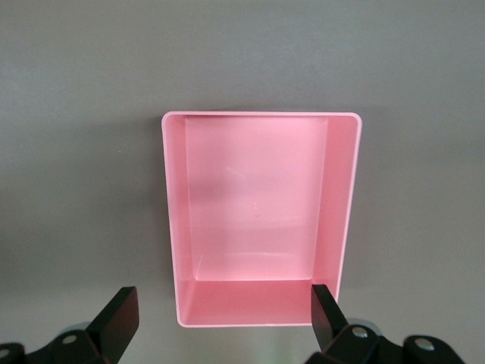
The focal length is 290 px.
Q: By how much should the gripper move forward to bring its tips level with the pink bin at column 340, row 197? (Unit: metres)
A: 0.249
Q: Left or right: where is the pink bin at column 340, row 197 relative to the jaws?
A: right
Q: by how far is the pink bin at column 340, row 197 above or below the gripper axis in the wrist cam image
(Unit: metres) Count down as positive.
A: -0.011
